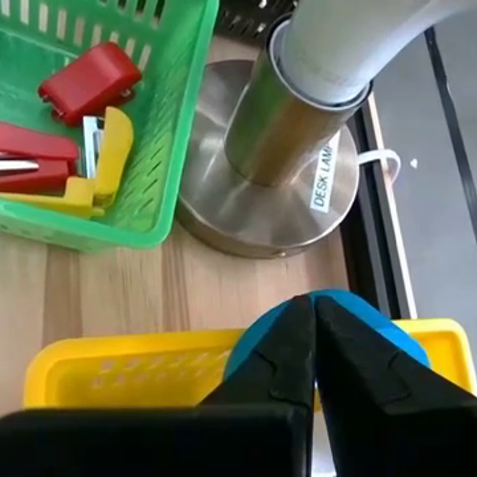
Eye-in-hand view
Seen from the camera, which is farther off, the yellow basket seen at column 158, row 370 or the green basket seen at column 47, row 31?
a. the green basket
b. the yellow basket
a
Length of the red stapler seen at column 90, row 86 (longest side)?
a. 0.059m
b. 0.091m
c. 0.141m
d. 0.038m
d
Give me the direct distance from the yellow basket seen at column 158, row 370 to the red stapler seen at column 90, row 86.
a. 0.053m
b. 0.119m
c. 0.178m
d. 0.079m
b
